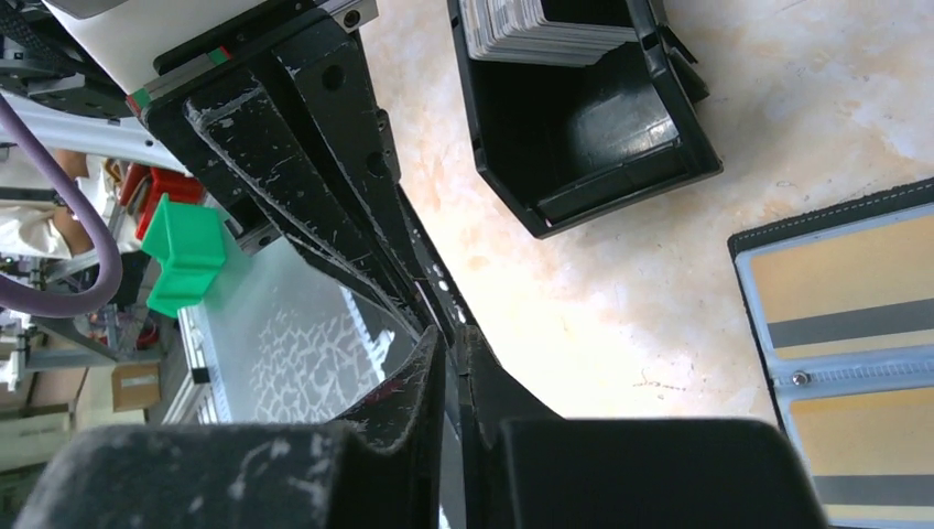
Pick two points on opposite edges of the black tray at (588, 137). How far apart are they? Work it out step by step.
Real size ≈ 13.3 cm
Edges: (469, 123), (701, 81)
Size in pixels = sqrt((701 - 469)^2 + (123 - 81)^2) = 236 px
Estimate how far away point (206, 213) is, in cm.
76.0
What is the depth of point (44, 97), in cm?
22.3
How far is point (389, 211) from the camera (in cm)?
16.8
